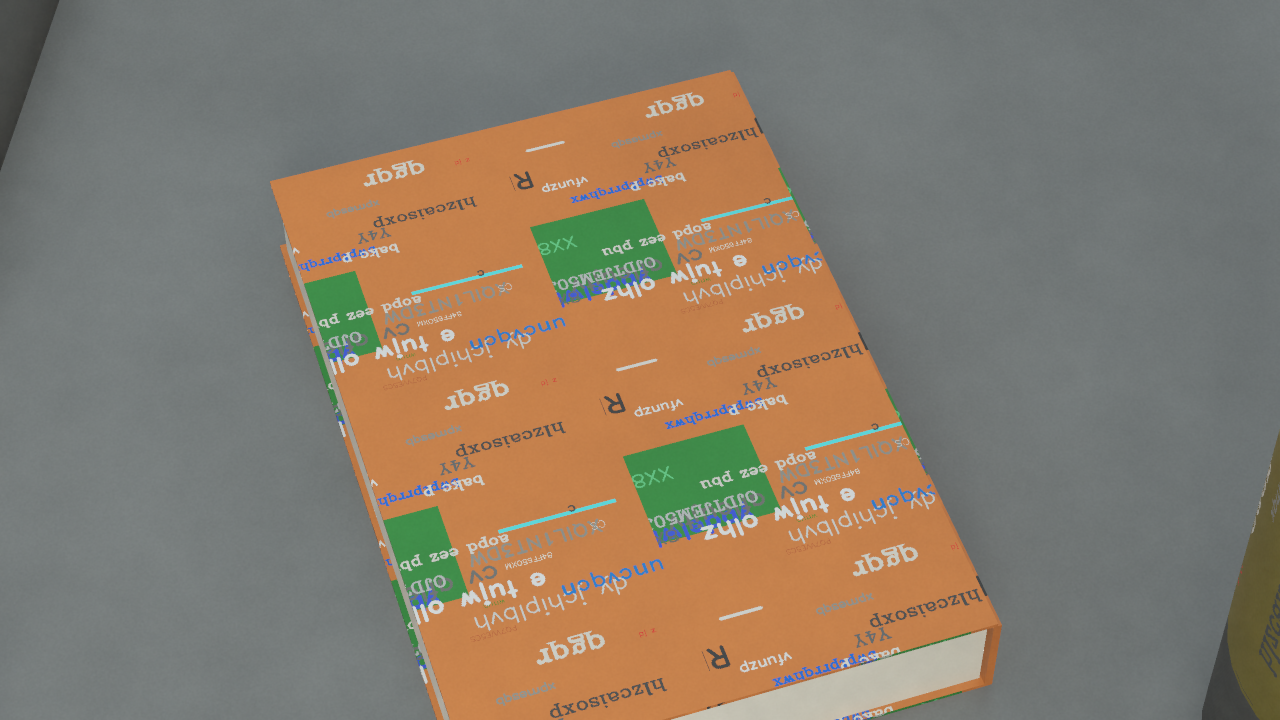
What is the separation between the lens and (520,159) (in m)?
0.748

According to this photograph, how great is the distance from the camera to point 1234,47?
0.809 meters

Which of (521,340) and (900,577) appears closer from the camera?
(900,577)

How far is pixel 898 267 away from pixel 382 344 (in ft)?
0.464

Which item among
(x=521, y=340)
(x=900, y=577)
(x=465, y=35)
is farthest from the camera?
(x=465, y=35)

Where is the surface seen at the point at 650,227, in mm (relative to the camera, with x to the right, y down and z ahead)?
(3, -34, 734)

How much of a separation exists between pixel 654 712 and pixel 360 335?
13.0cm

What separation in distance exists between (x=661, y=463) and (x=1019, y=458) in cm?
9.5

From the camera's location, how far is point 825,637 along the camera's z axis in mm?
657

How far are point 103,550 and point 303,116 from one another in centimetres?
14.9

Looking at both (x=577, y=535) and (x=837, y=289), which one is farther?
(x=837, y=289)

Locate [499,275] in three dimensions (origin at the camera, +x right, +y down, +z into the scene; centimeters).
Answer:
(-3.5, -2.1, 72.4)

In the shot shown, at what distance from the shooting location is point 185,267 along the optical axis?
0.760 metres

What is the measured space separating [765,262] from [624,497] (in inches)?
3.17

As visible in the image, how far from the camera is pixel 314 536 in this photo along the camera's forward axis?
707 mm

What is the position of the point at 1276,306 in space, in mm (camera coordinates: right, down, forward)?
(165, -14, 750)

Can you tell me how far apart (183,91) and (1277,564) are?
0.350 metres

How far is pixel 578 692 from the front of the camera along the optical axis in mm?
648

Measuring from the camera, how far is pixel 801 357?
0.707 m

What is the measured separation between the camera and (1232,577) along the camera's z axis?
2.290ft

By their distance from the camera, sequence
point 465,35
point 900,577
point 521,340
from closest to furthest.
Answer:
point 900,577 → point 521,340 → point 465,35

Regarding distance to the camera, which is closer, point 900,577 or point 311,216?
point 900,577

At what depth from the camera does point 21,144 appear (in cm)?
78.8
